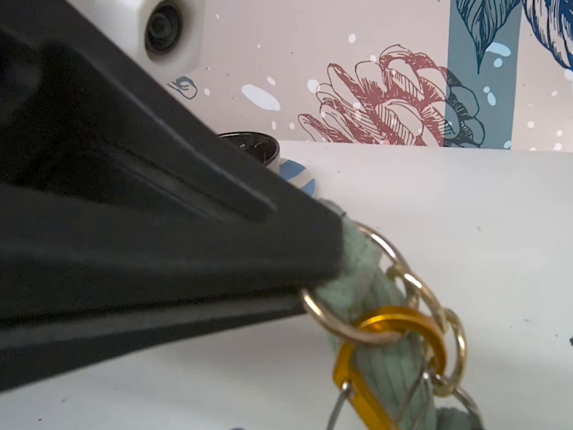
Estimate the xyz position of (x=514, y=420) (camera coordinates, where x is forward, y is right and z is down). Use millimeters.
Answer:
(195, 125, 105)

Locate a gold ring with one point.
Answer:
[323,313]

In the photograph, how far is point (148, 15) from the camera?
0.135 metres

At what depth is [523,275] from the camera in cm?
27.8

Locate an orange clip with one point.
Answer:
(364, 393)

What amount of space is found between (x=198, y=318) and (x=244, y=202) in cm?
2.3

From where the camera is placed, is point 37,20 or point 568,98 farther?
point 568,98

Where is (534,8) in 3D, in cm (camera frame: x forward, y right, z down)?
(42.2, 29.0, -22.5)

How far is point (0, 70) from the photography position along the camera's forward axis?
3.03 inches

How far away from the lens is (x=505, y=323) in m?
0.246

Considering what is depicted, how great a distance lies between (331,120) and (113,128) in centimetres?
52.4

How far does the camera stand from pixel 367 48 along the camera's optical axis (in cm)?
52.5

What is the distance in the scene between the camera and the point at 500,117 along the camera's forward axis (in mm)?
479

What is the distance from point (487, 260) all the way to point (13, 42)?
0.313 m

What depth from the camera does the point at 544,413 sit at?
0.193m

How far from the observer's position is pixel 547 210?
13.29 inches

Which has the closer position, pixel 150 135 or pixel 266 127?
pixel 150 135

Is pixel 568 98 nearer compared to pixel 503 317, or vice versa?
pixel 503 317
